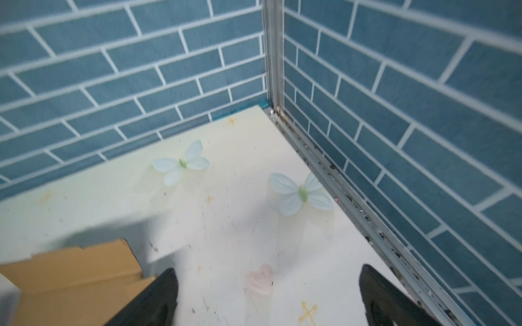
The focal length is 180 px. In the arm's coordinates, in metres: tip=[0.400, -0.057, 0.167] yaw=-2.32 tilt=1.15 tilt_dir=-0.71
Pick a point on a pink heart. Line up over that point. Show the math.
Pink heart: pixel (260, 280)
Where the gripper would land: (275, 306)
Offset right in the picture ≈ -0.020 m
Offset up in the picture ≈ 0.027 m
Picture right, in the arm's axes = (cos(yaw), sin(yaw)) = (cos(-2.32), sin(-2.32)) = (-0.681, -0.732)
Picture up, in the arm's axes = (-sin(yaw), cos(yaw)) = (0.732, -0.681)
Move = offset right · picture right + offset up · picture up = -0.020 · (-0.681, -0.732) + 0.027 · (0.732, -0.681) = (0.033, -0.004) m
Goal = tip + move = (0.400, -0.057) + (0.033, -0.004) = (0.433, -0.061) m
Length of the move = √(0.033² + (-0.004)²) = 0.033 m
Lined up before moving (within 0.02 m)? 0.033 ≥ 0.02, so no
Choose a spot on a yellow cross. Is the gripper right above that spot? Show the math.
Yellow cross: pixel (314, 308)
Where the gripper would land: (275, 306)
Offset right in the picture ≈ 0.047 m
Offset up in the picture ≈ -0.003 m
Picture right, in the arm's axes = (cos(yaw), sin(yaw)) = (cos(-2.32), sin(-2.32)) = (-0.681, -0.732)
Picture up, in the arm's axes = (-sin(yaw), cos(yaw)) = (0.732, -0.681)
Move = offset right · picture right + offset up · picture up = 0.047 · (-0.681, -0.732) + (-0.003) · (0.732, -0.681) = (-0.034, -0.032) m
Goal = tip + move = (0.400, -0.057) + (-0.034, -0.032) = (0.366, -0.089) m
Length of the move = √((-0.034)² + (-0.032)²) = 0.047 m
Lined up (within 0.02 m)? 0.047 ≥ 0.02, so no
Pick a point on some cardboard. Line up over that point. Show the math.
Cardboard: pixel (77, 284)
Where the gripper would land: (275, 306)
Offset right in the picture ≈ -0.275 m
Offset up in the picture ≈ 0.027 m
Picture right, in the arm's axes = (cos(yaw), sin(yaw)) = (cos(-2.32), sin(-2.32)) = (-0.681, -0.732)
Picture up, in the arm's axes = (-sin(yaw), cos(yaw)) = (0.732, -0.681)
Move = offset right · picture right + offset up · picture up = -0.275 · (-0.681, -0.732) + 0.027 · (0.732, -0.681) = (0.207, 0.183) m
Goal = tip + move = (0.400, -0.057) + (0.207, 0.183) = (0.607, 0.126) m
Length of the move = √(0.207² + 0.183²) = 0.276 m
Lined up before moving (within 0.02 m)? 0.276 ≥ 0.02, so no
